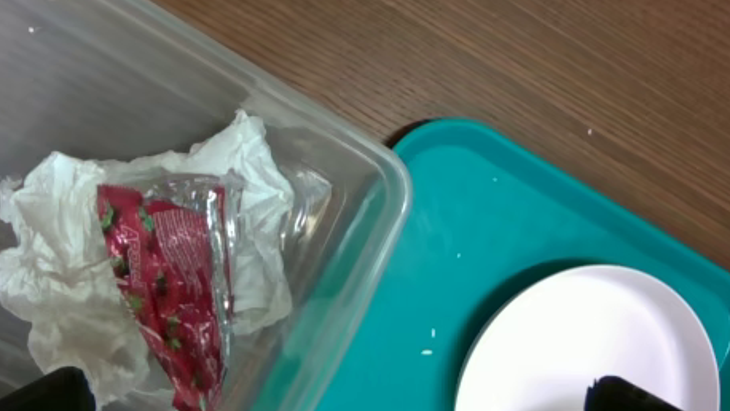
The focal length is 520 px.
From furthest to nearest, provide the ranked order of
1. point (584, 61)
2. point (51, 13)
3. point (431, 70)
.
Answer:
1. point (584, 61)
2. point (431, 70)
3. point (51, 13)

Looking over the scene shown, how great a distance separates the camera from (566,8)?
343 millimetres

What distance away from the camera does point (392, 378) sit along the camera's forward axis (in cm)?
31.8

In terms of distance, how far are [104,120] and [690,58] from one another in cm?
38.2

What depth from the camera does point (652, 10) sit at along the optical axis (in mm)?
358

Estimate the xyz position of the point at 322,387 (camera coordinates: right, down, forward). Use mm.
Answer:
(-17, 74, 208)

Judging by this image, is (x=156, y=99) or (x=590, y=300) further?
(x=590, y=300)

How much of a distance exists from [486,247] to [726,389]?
0.684ft

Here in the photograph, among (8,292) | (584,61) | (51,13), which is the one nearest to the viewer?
(8,292)

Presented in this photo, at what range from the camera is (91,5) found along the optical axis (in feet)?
0.892

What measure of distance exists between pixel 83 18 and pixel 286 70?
4.40 inches

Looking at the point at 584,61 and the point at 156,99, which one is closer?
the point at 156,99

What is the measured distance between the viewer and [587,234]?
1.138 ft

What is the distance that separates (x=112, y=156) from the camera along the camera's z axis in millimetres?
279

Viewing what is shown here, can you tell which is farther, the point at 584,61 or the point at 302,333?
the point at 584,61

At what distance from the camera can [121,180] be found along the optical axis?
0.781 ft

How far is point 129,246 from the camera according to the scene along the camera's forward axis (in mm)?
241

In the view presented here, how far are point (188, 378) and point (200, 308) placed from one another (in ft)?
0.124

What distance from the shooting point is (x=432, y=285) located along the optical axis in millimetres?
322

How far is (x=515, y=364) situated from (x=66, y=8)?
0.334m

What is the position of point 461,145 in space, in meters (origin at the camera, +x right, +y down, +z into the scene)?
(0.059, -0.037, 0.324)

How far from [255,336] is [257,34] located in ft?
0.571

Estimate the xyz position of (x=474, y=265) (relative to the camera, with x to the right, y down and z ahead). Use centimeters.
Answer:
(6.8, 3.8, 32.8)
